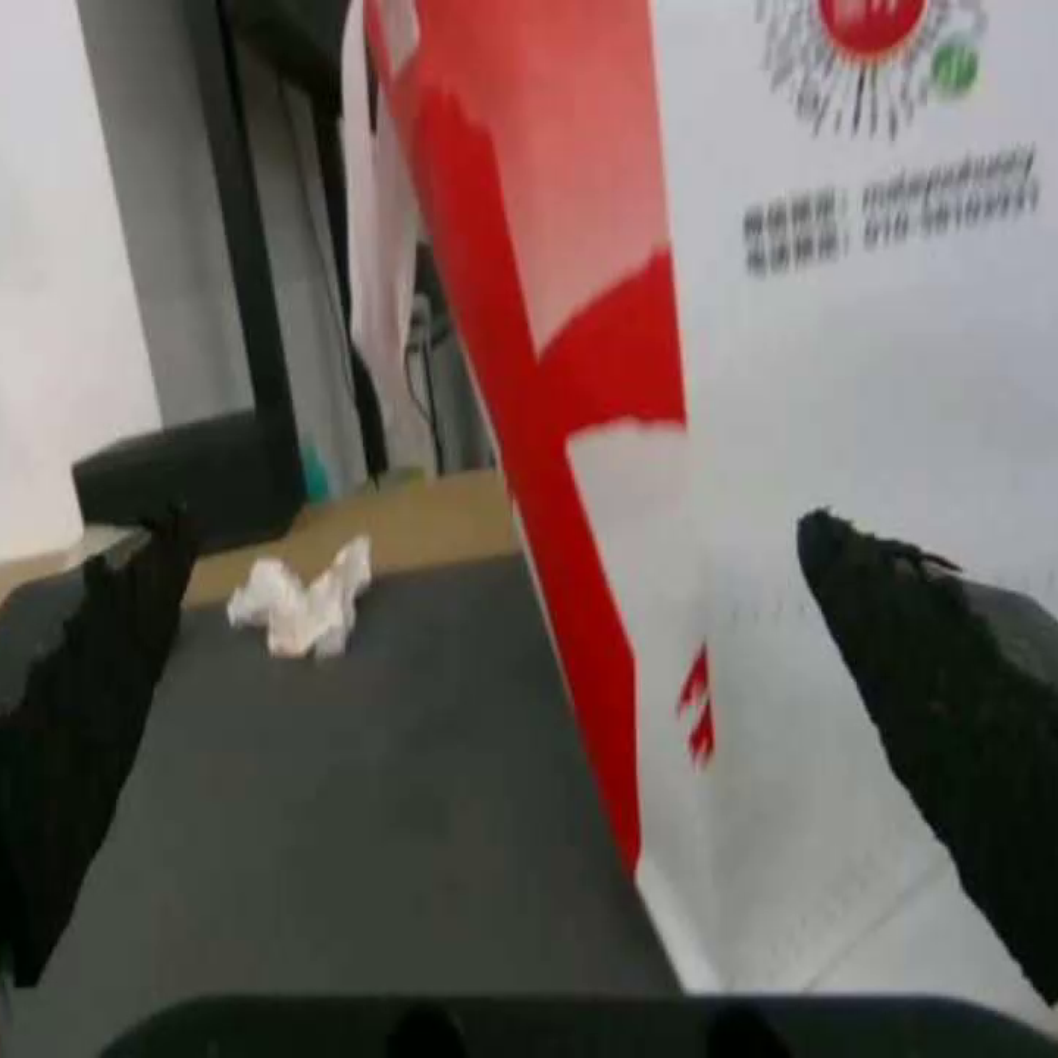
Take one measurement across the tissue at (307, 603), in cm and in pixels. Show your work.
Real size ~ 10.0 cm
Endpoints: (230, 621), (365, 591)
Size in the image = sqrt((365 - 230)**2 + (621 - 591)**2) = 138 px
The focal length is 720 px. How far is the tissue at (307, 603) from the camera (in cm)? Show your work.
Distance from the camera = focal length * real size / size in the image = 720 * 10.0 / 138 = 52.2 cm
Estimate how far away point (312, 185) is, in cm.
150.5
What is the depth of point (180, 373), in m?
0.92
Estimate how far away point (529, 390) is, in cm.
18.2
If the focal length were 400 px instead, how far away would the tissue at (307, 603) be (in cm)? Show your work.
Distance from the camera = focal length * real size / size in the image = 400 * 10.0 / 138 = 29.0 cm
